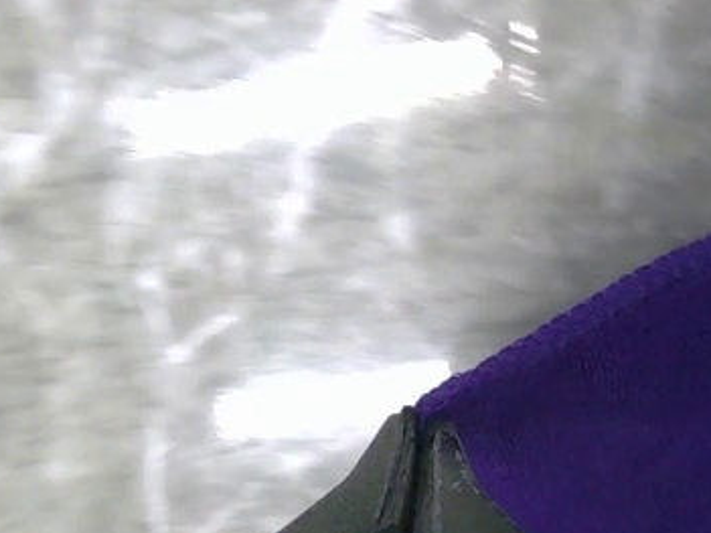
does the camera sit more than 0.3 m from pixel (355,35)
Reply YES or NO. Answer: NO.
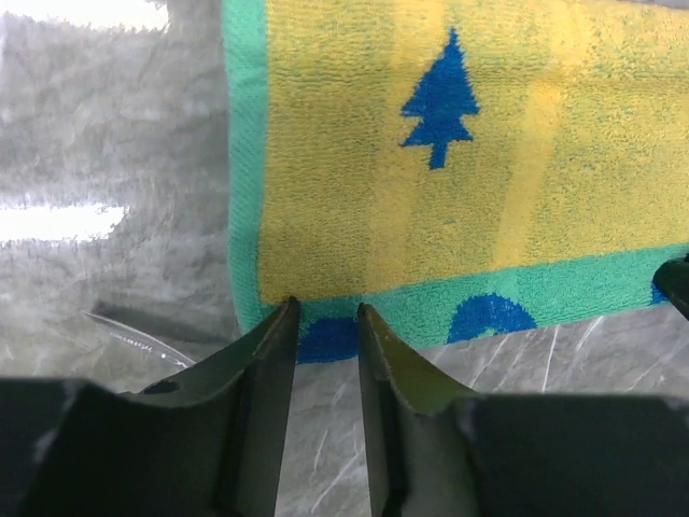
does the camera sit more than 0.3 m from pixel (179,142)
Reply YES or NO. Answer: NO.
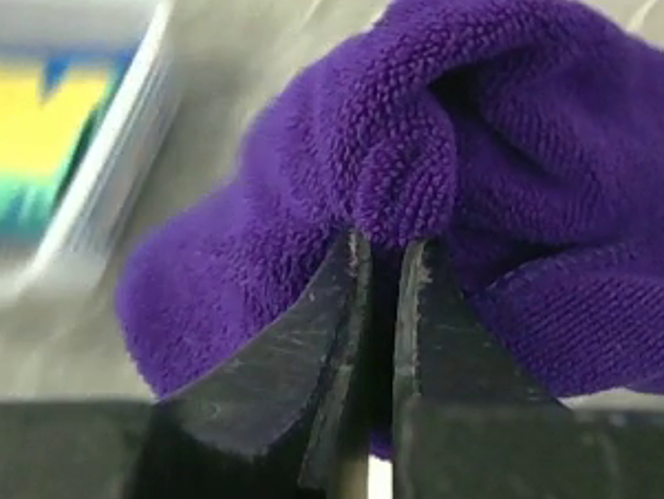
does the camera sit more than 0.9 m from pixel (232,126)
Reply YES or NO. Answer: NO.
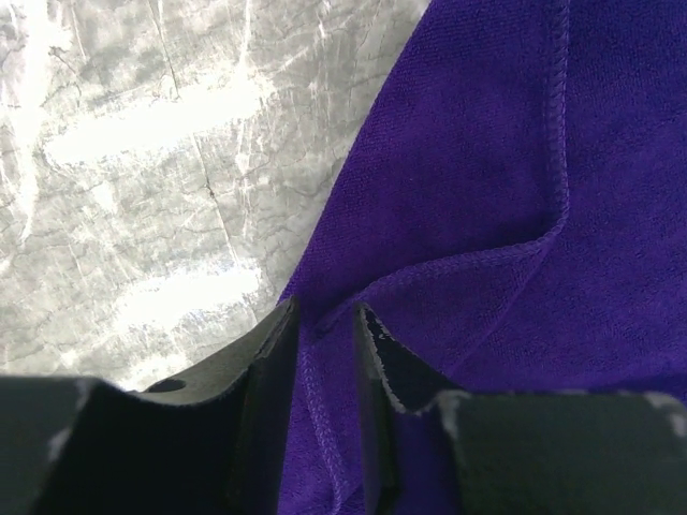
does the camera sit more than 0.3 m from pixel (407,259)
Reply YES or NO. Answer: NO.
